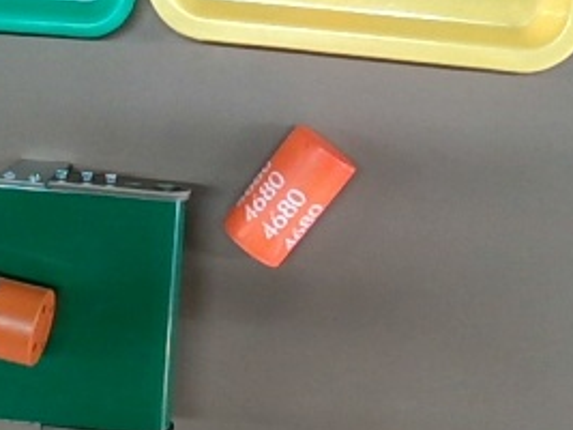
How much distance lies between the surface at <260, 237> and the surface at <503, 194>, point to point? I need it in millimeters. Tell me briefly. Estimated: 163 millimetres.
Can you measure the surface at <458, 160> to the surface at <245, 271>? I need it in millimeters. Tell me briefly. Just about 158 millimetres.
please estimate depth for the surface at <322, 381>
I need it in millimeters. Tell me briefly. It's roughly 581 millimetres from the lens.
